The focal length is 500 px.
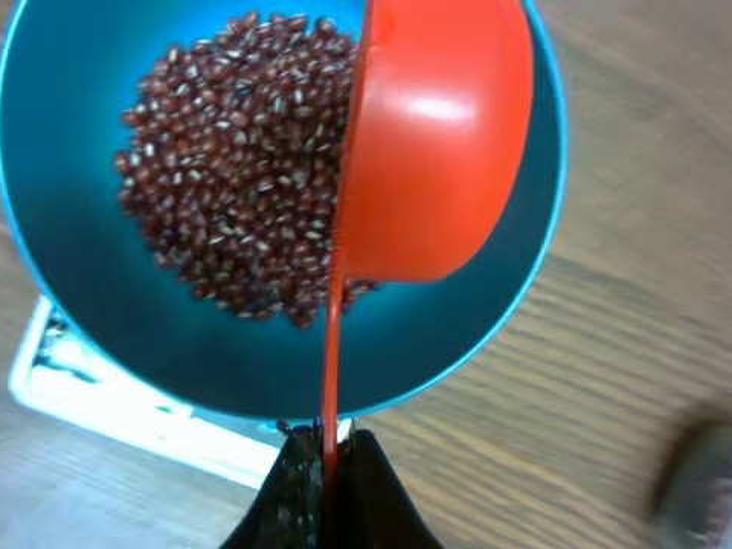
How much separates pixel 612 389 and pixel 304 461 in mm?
264

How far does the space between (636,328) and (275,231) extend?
21.8cm

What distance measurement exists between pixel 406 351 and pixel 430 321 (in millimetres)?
16

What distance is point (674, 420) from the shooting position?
299 mm

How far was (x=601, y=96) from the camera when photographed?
272 mm

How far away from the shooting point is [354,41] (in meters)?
0.20

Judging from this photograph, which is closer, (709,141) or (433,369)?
(433,369)

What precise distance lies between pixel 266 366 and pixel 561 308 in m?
0.18

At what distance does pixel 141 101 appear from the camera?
0.18 meters

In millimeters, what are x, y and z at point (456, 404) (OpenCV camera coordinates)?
(49, 71, 273)

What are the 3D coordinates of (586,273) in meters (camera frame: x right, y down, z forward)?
(0.122, 0.000, 0.279)

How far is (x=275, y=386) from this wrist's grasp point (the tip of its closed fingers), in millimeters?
77

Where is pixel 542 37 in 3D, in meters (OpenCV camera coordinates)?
(0.053, -0.072, 0.151)

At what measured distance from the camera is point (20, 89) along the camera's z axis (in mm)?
134

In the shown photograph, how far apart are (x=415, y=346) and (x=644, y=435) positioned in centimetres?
20.1

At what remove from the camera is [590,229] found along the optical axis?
277mm

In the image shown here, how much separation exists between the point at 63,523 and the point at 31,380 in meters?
0.08

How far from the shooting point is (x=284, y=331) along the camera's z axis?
199mm

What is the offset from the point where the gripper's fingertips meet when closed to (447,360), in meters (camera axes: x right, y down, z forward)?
(0.030, -0.007, 0.066)

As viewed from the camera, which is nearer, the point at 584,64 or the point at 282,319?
the point at 282,319

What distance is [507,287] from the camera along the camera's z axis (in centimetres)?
16.4

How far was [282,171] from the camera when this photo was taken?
19.2 centimetres

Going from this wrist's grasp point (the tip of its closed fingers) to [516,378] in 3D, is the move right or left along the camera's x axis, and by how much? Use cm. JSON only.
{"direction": "right", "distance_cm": 8.7}

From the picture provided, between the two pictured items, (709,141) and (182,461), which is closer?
(182,461)

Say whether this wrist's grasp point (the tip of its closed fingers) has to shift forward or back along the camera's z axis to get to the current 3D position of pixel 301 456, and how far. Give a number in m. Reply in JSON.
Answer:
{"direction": "back", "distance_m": 0.017}

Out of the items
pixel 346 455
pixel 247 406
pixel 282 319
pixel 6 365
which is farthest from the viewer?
pixel 6 365

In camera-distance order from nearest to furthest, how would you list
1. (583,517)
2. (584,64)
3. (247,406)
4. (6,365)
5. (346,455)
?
(346,455)
(247,406)
(6,365)
(584,64)
(583,517)
